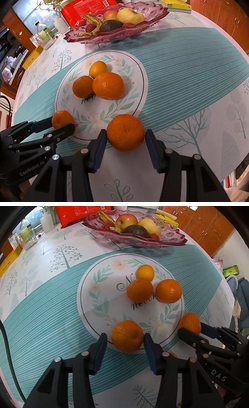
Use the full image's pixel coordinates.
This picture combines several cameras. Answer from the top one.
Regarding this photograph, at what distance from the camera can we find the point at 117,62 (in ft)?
0.633

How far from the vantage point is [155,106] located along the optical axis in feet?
0.465

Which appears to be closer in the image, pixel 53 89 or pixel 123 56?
pixel 123 56

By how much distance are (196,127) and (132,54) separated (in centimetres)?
17.8

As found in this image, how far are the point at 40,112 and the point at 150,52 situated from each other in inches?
12.17

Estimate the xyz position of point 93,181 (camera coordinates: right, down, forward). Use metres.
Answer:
(-0.048, 0.124, 0.114)

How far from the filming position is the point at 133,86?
16.1 cm

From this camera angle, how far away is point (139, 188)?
3.88 inches

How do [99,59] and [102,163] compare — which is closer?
[102,163]

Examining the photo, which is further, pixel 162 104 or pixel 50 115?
pixel 50 115

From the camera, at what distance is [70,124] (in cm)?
13.1

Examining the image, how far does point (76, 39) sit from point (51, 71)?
175 millimetres

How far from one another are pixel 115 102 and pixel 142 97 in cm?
4.4

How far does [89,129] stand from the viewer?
15.0 centimetres

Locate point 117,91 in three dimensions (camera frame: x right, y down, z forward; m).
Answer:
(-0.010, -0.013, 0.132)

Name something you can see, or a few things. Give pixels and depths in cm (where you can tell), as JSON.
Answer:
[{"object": "pink glass fruit bowl", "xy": [150, 10]}, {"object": "larger mandarin", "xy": [126, 132], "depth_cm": 10.0}, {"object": "white floral plate", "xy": [130, 94], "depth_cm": 15.8}]

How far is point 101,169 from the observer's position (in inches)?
4.76

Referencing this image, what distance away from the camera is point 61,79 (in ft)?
0.725
